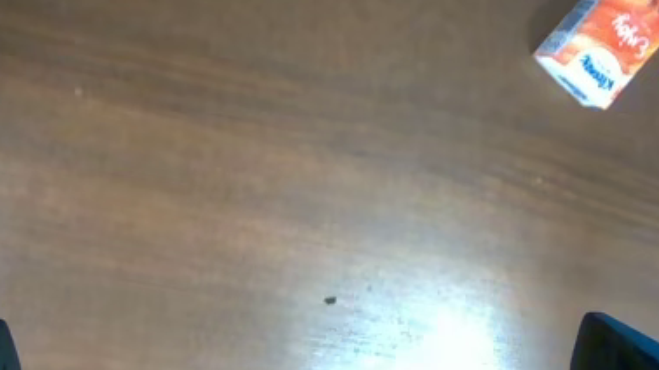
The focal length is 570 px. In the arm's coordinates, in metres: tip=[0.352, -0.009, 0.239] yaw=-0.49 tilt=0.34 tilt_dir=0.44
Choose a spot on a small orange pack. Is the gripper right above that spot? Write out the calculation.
Small orange pack: pixel (621, 21)
Going straight down, the gripper lands at: (211, 126)
Error right in the image: about 0.248 m
Error up in the image: about 0.064 m
Image right, in the arm's axes = (cos(yaw), sin(yaw)) = (cos(-0.49), sin(-0.49)) = (0.882, -0.471)
Image up, in the arm's axes = (-sin(yaw), cos(yaw)) = (0.471, 0.882)
Move = error right * image right + error up * image up = 0.248 * (0.882, -0.471) + 0.064 * (0.471, 0.882) = (0.249, -0.060) m
Target = tip + move = (0.352, -0.009) + (0.249, -0.060) = (0.601, -0.069) m
Distance to move = sqrt(0.249^2 + (-0.060)^2) = 0.256 m
Lined up (within 0.02 m)? 0.256 >= 0.02, so no
